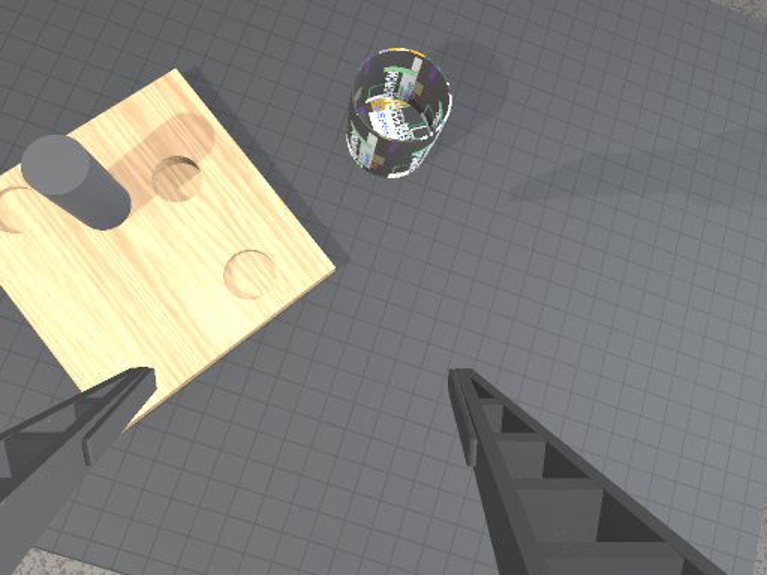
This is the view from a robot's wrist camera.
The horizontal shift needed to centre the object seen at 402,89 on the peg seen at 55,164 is 8 in.
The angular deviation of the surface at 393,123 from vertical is 90°.
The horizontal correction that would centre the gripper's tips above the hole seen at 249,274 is 3 in.
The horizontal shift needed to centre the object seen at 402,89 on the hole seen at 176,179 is 6 in.
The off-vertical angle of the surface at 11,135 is 90°.
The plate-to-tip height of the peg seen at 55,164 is 3 in.
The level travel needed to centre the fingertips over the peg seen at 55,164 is 7 in.
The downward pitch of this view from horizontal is 78°.
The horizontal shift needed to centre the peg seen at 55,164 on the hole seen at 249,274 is 4 in.
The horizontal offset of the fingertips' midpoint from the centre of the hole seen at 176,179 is 6 in.
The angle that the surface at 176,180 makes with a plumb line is 90°.
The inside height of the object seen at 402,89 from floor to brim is 2 in.
